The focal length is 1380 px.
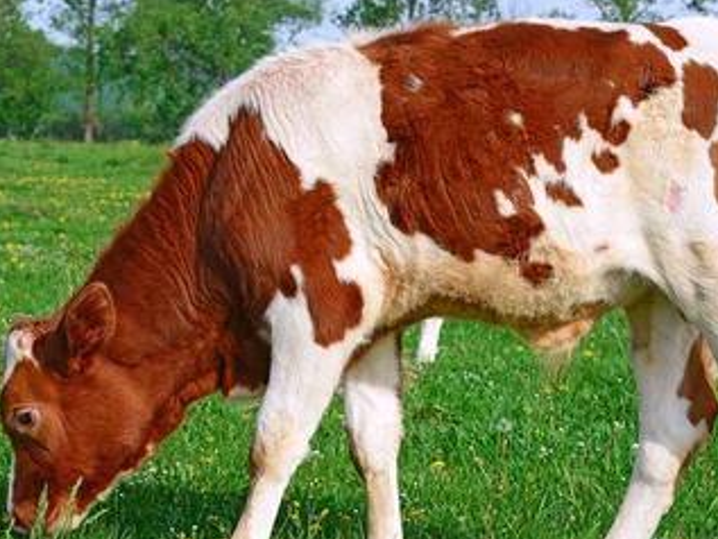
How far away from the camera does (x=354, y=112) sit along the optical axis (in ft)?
16.3

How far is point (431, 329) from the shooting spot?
396 inches

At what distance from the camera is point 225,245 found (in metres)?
5.02

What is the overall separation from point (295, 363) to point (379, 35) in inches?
52.9

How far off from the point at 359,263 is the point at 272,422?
64 cm

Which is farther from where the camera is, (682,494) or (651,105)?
(682,494)

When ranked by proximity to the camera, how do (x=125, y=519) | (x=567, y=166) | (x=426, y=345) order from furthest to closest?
(x=426, y=345), (x=125, y=519), (x=567, y=166)

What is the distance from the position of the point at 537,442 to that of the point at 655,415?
2.34m

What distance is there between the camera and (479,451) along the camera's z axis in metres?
7.63

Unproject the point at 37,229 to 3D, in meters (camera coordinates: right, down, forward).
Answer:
(-4.47, -0.55, 19.10)

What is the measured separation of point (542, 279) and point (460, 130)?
60cm

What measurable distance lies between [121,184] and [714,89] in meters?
24.3

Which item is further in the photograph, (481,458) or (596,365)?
(596,365)

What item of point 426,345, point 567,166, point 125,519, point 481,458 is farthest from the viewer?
point 426,345

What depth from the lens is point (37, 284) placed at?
12884 millimetres

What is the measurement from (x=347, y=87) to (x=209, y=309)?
97 cm

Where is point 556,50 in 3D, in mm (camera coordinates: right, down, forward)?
(705, -782, 5018)

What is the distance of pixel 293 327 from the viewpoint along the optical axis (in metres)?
4.83

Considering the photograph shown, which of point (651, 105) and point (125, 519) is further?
point (125, 519)

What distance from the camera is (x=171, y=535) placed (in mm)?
5612

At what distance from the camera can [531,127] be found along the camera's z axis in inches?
191

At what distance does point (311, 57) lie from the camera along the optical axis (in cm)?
522

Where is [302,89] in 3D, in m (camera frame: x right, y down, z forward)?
(-0.21, -0.65, 5.06)
